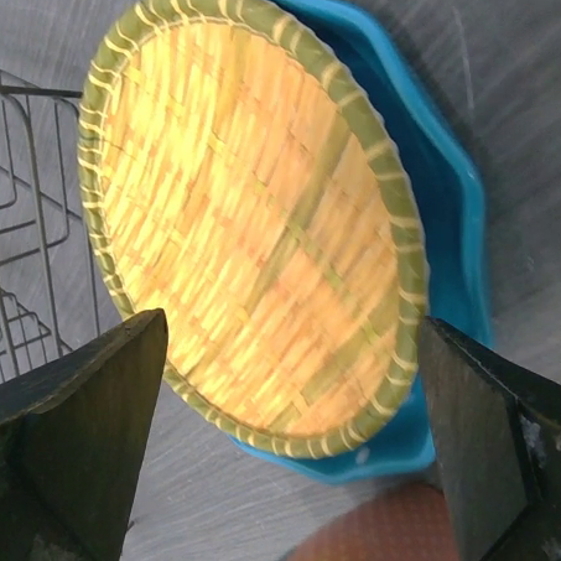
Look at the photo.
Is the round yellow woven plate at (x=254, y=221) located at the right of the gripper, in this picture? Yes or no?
No.
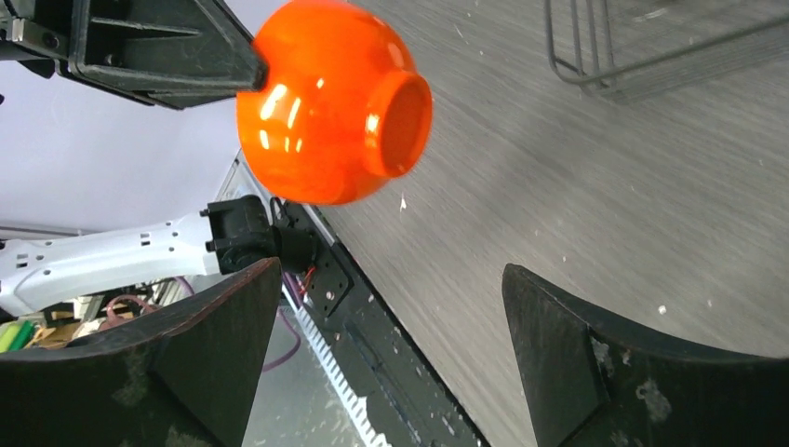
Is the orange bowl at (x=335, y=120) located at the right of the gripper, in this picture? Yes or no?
No.
